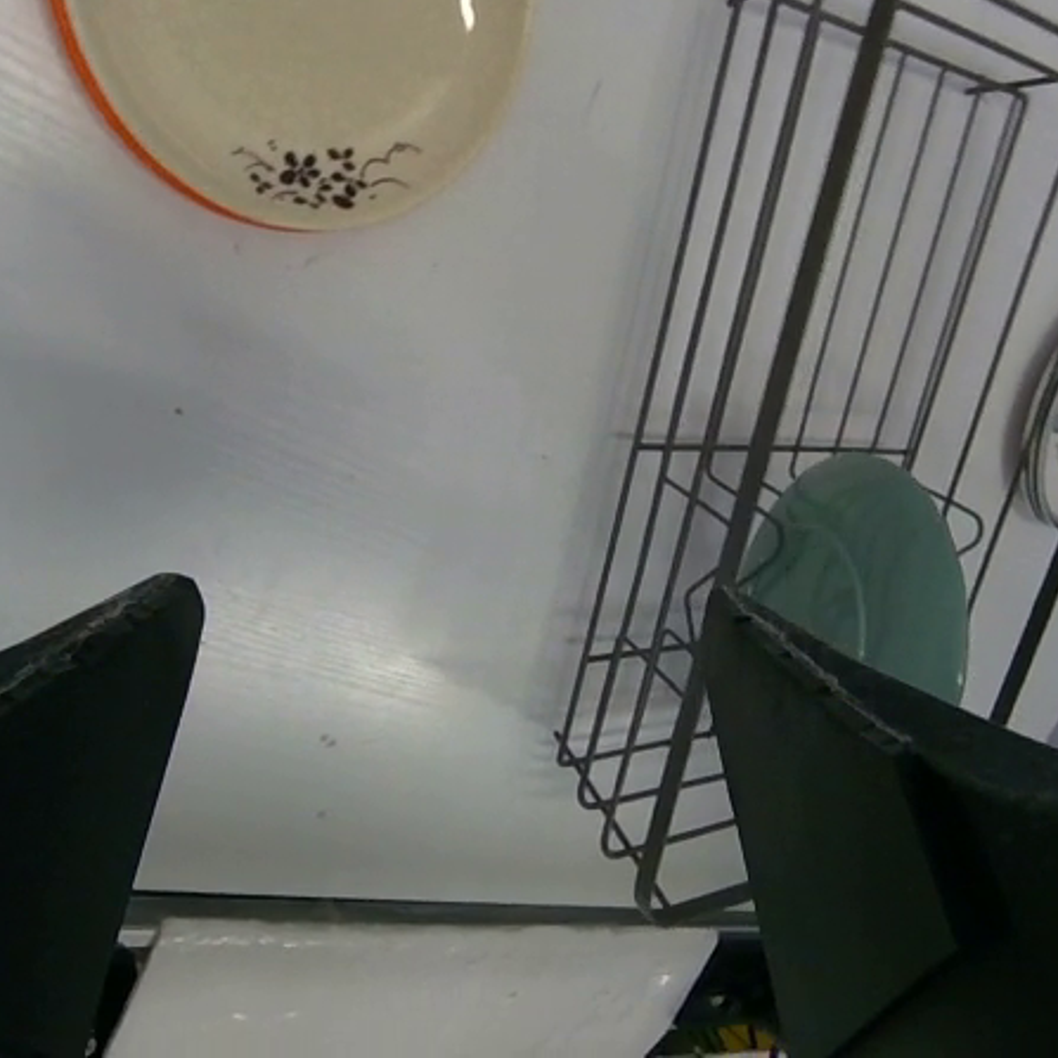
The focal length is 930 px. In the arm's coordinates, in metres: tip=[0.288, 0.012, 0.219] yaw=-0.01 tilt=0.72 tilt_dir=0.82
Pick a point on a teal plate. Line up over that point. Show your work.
Teal plate: pixel (853, 562)
Spot straight below the gripper: (154, 353)
Gap right in the picture ≈ 0.219 m
Gap up in the picture ≈ -0.079 m
Picture right, in the arm's axes = (cos(yaw), sin(yaw)) = (cos(-0.01), sin(-0.01)) = (1.000, -0.010)
Picture up, in the arm's axes = (-sin(yaw), cos(yaw)) = (0.010, 1.000)
Move = gap right * picture right + gap up * picture up = 0.219 * (1.000, -0.010) + (-0.079) * (0.010, 1.000) = (0.218, -0.081) m
Goal = tip + move = (0.288, 0.012) + (0.218, -0.081) = (0.506, -0.069) m
Distance to move = sqrt(0.218^2 + (-0.081)^2) = 0.233 m
Lined up before the move (within 0.02 m)? 0.233 >= 0.02, so no
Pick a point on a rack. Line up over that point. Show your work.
Rack: pixel (917, 133)
Spot straight below the gripper: (154, 353)
Gap right in the picture ≈ 0.379 m
Gap up in the picture ≈ 0.073 m
Picture right, in the arm's axes = (cos(yaw), sin(yaw)) = (cos(-0.01), sin(-0.01)) = (1.000, -0.010)
Picture up, in the arm's axes = (-sin(yaw), cos(yaw)) = (0.010, 1.000)
Move = gap right * picture right + gap up * picture up = 0.379 * (1.000, -0.010) + 0.073 * (0.010, 1.000) = (0.380, 0.069) m
Goal = tip + move = (0.288, 0.012) + (0.380, 0.069) = (0.668, 0.081) m
Distance to move = sqrt(0.380^2 + 0.069^2) = 0.386 m
Lined up before the move (within 0.02 m)? 0.386 >= 0.02, so no
